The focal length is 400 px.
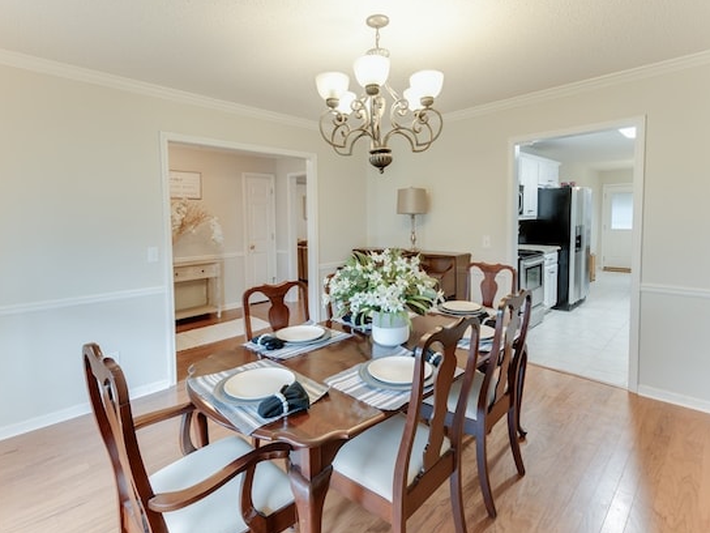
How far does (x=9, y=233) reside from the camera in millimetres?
2612

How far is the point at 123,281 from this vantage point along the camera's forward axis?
3.10m

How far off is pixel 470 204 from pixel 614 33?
1.89 meters

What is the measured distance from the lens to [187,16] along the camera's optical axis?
2.07m

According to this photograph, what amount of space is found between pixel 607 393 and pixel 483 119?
2.57 meters

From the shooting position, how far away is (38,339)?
275 cm

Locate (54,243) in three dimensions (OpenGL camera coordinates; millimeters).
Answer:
(-2013, 154, -2773)

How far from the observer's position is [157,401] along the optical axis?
3119 millimetres

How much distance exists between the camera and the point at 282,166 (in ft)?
21.0

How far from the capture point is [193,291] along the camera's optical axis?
221 inches

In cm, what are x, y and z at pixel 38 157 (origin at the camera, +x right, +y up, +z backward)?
(-205, 71, -268)

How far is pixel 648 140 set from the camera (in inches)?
110

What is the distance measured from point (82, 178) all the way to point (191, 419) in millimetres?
2096

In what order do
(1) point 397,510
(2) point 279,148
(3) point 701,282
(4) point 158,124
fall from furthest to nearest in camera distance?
(2) point 279,148, (4) point 158,124, (3) point 701,282, (1) point 397,510

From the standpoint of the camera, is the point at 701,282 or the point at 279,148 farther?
the point at 279,148

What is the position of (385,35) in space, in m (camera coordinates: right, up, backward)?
(0.18, 1.30, -2.25)

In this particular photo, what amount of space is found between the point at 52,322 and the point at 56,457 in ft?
2.91

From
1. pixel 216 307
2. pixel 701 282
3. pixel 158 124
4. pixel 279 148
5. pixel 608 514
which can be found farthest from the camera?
pixel 216 307

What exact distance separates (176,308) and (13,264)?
287 centimetres

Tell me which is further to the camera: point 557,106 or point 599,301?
point 599,301

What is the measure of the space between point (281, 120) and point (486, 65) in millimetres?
2065

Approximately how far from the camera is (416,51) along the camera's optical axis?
2.43 metres
